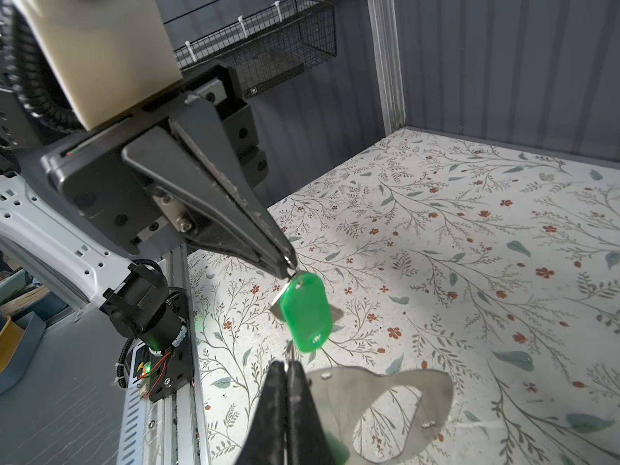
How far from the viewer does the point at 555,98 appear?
0.51 meters

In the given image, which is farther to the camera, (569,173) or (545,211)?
(569,173)

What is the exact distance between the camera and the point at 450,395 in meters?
0.29

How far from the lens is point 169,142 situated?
10.4 cm

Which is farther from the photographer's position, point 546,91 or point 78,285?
point 546,91

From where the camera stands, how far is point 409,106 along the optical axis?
797 millimetres

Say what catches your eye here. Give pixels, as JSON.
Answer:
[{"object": "keyring", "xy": [306, 313]}]

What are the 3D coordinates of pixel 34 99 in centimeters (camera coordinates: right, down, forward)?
(-12.3, -5.5, 10.4)

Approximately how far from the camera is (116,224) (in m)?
0.12

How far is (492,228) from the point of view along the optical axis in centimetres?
43.4

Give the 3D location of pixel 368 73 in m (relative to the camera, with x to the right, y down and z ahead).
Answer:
(0.165, -0.429, 0.758)

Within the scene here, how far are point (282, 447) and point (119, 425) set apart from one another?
0.47m

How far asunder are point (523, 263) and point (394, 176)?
0.31 m

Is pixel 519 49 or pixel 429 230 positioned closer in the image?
pixel 429 230

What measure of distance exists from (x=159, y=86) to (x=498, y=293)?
1.363 ft

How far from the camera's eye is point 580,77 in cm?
46.6

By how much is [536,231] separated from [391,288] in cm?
21.9

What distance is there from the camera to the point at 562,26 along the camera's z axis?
451 mm
